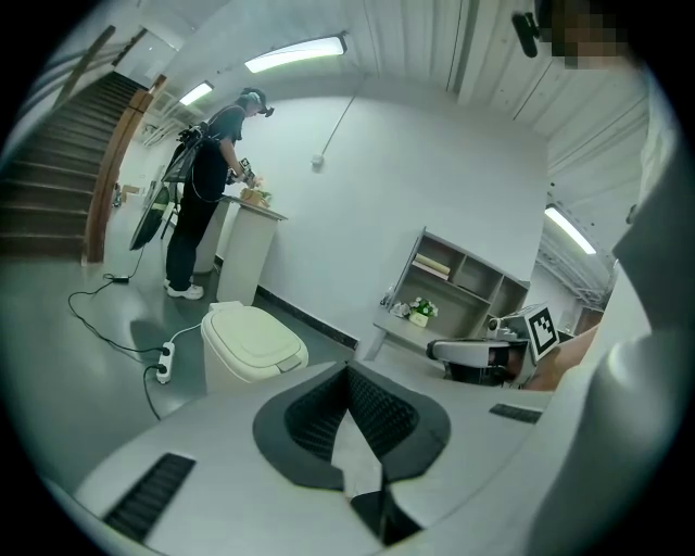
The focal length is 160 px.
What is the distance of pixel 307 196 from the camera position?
1.370m

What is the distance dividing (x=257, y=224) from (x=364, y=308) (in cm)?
102.0

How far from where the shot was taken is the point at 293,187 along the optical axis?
140.2 cm

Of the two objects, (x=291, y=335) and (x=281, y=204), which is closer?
(x=291, y=335)

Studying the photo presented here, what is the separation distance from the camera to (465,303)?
106.5cm

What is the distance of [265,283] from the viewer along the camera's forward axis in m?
1.528

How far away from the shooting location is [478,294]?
104.3 cm

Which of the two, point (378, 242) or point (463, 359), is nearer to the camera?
point (463, 359)

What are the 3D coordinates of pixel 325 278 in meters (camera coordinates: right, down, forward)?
(-0.189, 0.007, 1.367)

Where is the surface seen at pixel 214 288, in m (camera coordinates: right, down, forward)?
(-1.206, 0.096, 1.245)

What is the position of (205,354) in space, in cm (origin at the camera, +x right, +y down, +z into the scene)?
(-39.9, 21.7, 35.0)

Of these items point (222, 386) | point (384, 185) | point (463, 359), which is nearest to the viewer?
point (463, 359)

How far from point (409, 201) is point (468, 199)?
48.3 cm

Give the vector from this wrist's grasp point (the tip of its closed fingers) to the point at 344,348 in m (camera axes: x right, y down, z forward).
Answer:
(-0.032, 0.540, 1.207)

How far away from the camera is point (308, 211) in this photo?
1374 mm

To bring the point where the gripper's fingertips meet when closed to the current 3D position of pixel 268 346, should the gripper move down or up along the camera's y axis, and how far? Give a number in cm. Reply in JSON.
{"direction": "down", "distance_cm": 12.6}

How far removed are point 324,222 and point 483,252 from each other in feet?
4.315

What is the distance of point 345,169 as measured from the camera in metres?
1.271

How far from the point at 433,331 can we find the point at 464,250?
0.617m

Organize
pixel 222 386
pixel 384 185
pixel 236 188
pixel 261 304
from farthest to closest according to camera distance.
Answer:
pixel 236 188 → pixel 261 304 → pixel 384 185 → pixel 222 386

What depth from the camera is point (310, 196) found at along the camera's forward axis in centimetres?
136.6

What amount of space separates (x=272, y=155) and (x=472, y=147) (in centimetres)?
198.4

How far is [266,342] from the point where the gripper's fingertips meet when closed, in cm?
37.8

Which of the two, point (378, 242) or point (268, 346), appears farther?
point (378, 242)

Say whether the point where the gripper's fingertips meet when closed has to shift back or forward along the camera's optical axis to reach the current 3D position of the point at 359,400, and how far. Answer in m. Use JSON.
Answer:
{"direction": "back", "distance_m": 0.033}

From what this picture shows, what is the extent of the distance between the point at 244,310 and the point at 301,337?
2.647ft

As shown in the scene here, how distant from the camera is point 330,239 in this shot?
1337 millimetres
